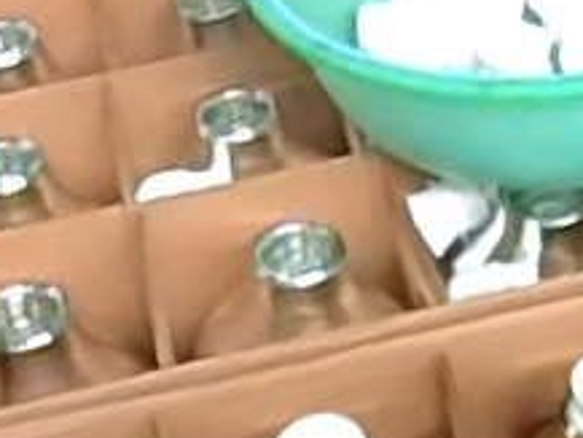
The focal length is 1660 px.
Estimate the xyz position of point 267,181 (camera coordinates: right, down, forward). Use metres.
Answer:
(-0.015, -0.024, 1.045)

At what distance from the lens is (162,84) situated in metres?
1.119

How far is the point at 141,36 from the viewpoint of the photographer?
1228 millimetres

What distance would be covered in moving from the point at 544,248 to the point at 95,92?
0.343 meters

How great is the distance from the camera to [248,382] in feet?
2.799

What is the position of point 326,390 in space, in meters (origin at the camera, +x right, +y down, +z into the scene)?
(0.018, 0.089, 0.859)

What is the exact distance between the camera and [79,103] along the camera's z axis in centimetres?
111.3

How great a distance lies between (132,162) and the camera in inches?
44.05

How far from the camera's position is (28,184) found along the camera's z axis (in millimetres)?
1032

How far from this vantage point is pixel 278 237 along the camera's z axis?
92.3 centimetres

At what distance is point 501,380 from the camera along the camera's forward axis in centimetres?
90.6

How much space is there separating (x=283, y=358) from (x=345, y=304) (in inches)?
3.33

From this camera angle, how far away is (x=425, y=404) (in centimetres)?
89.7

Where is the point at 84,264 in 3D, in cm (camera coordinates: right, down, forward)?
(-12.0, 2.7, 98.3)
